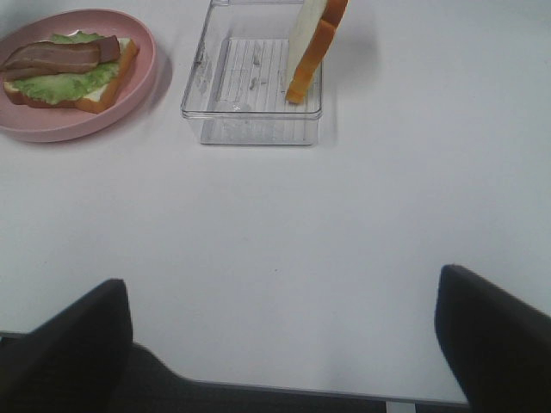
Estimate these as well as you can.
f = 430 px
Please compute the straight-line distance between point x=498, y=224 and point x=12, y=136.
A) 0.305 metres B) 0.455 metres
B)

Give the depth of point x=499, y=53 relative to the camera.
A) 0.151 metres B) 0.326 metres C) 0.222 metres D) 0.479 metres
D)

Can you measure point x=499, y=53 to point x=58, y=27?
A) 0.732 metres B) 0.522 metres C) 0.373 metres
B)

From the camera, how far is point x=498, y=224?
A) 0.359 metres B) 0.175 metres
A)

